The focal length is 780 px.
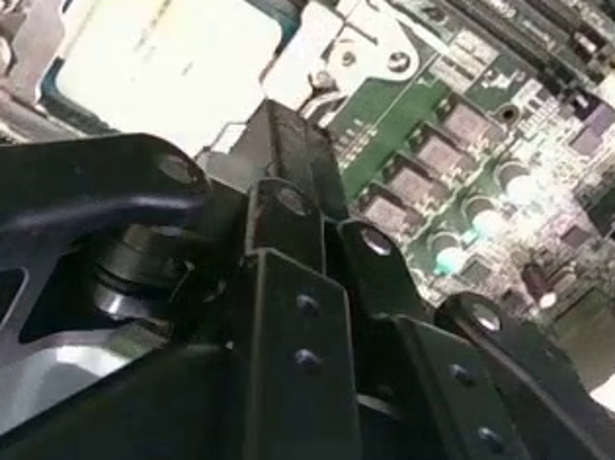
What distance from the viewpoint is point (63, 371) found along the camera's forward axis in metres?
0.221

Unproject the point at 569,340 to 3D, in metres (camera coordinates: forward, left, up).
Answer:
(0.234, -0.075, -0.032)

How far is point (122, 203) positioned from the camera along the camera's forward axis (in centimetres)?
9.9

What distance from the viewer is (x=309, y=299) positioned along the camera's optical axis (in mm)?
95

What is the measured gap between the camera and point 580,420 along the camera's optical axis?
0.350 feet

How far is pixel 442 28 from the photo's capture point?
0.186 metres

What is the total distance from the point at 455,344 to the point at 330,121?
10.5 centimetres

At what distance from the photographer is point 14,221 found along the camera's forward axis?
0.084 metres

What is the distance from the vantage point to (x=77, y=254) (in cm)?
10.5

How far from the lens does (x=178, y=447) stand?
2.90 inches

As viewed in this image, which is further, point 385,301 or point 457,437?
point 385,301

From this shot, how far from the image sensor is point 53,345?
0.107 meters

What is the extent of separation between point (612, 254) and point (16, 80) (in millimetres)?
168

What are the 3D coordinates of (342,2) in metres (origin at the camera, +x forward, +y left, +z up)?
(0.178, -0.008, 0.053)

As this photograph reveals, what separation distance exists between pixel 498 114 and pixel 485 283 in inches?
2.12

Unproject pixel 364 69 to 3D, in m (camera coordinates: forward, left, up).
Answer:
(0.186, -0.013, 0.039)

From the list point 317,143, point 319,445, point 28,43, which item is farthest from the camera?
point 28,43

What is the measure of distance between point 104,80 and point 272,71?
40 millimetres

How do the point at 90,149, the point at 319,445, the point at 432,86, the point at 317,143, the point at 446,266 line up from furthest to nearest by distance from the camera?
the point at 446,266, the point at 432,86, the point at 317,143, the point at 90,149, the point at 319,445

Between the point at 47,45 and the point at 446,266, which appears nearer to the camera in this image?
the point at 47,45

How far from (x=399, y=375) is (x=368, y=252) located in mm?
30

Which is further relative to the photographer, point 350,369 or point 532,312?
point 532,312
